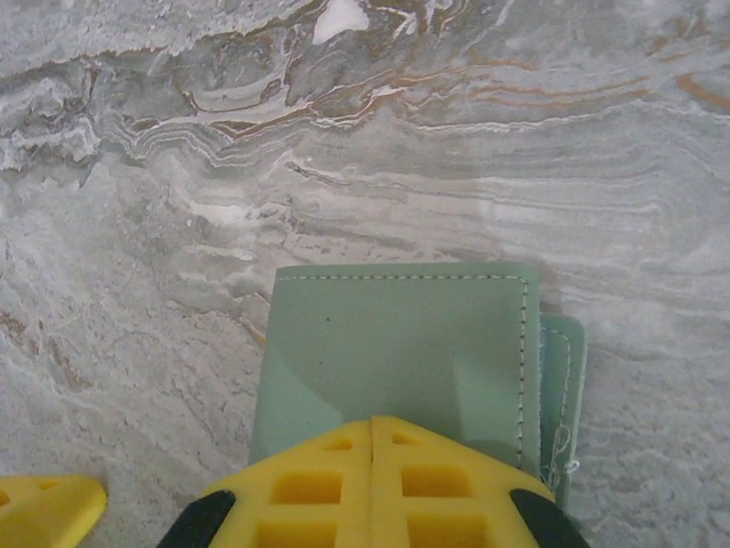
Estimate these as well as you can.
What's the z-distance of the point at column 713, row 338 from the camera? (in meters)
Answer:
Estimated at 0.092 meters.
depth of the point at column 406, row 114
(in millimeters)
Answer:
Roughly 134 millimeters from the viewpoint.
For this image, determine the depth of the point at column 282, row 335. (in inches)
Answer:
Looks like 4.5 inches.
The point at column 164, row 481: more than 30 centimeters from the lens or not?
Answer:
no
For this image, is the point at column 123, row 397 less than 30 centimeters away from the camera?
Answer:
yes
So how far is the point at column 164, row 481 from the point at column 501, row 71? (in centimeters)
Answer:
Best guess: 16.4 centimeters.
